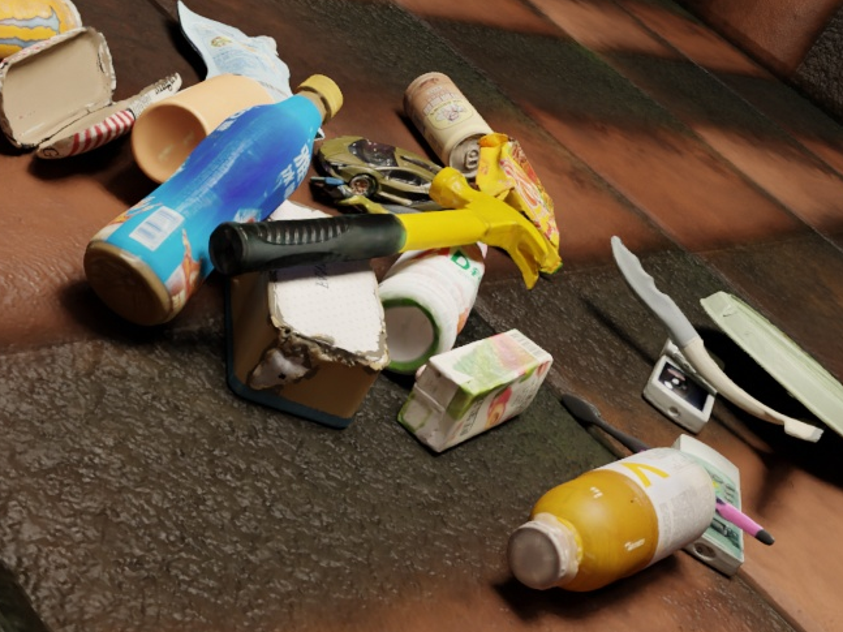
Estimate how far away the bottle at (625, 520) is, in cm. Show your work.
Edges: (511, 572), (708, 474)
Physical span ≈ 13.7 cm
Span in pixels = sqrt((708 - 511)^2 + (572 - 474)^2) = 220 px
Focal length ≈ 1200 px
Depth = focal length * physical span / span in pixels = 1200 * 13.7 / 220 = 74.7 cm
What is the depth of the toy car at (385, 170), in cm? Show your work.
Edges: (313, 161), (443, 168)
Physical span ≈ 11.5 cm
Span in pixels = sqrt((443 - 313)^2 + (168 - 161)^2) = 130 px
Depth = focal length * physical span / span in pixels = 1200 * 11.5 / 130 = 106.2 cm
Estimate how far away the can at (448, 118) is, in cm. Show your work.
Edges: (408, 85), (476, 173)
Physical span ≈ 11.3 cm
Span in pixels = sqrt((476 - 408)^2 + (173 - 85)^2) = 111 px
Depth = focal length * physical span / span in pixels = 1200 * 11.3 / 111 = 122.2 cm
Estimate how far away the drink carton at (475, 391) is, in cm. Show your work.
Edges: (400, 422), (549, 353)
Physical span ≈ 11.2 cm
Span in pixels = sqrt((549 - 400)^2 + (422 - 353)^2) = 164 px
Depth = focal length * physical span / span in pixels = 1200 * 11.2 / 164 = 82.0 cm
